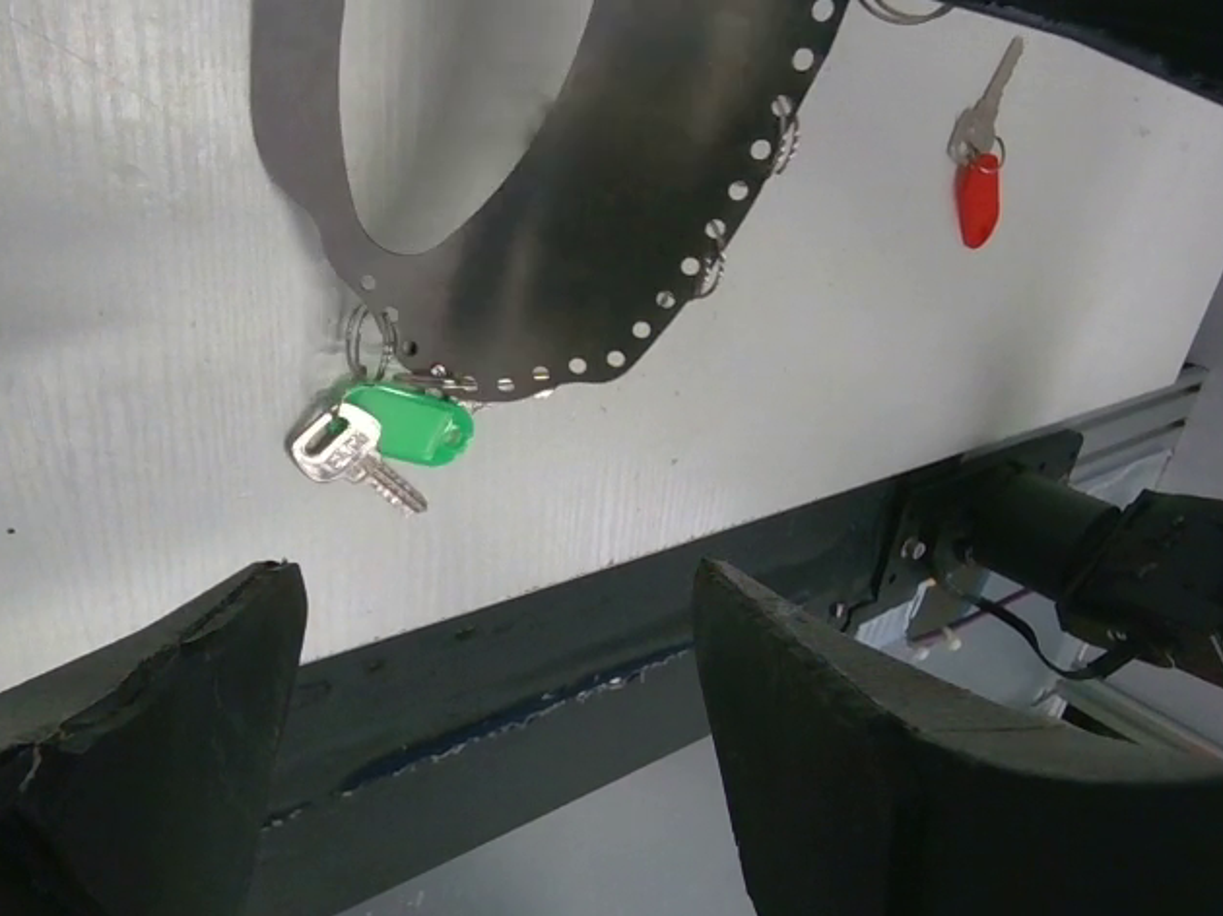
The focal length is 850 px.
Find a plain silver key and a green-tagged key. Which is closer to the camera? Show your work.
Plain silver key: pixel (973, 140), depth ≈ 34.9 cm
Green-tagged key: pixel (426, 422), depth ≈ 24.8 cm
Depths: 24.8 < 34.9
Closer: green-tagged key
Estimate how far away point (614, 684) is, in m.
0.367
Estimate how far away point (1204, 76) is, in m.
0.130
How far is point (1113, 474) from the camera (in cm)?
61.0
